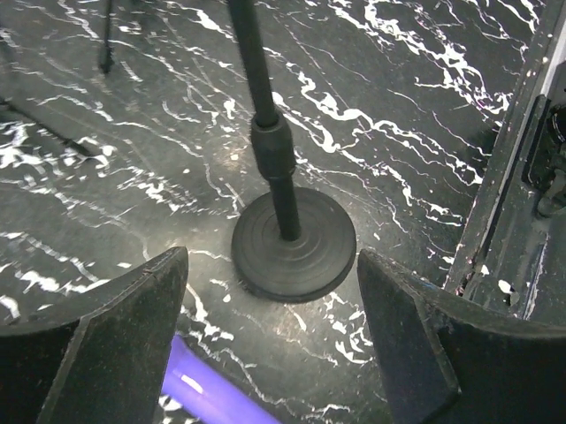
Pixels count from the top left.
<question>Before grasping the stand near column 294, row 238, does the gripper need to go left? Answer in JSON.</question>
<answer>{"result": false}</answer>
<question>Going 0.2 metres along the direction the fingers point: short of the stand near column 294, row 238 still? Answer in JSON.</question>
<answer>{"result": false}</answer>
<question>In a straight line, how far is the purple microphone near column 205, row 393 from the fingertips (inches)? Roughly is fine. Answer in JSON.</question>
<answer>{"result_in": 7}</answer>
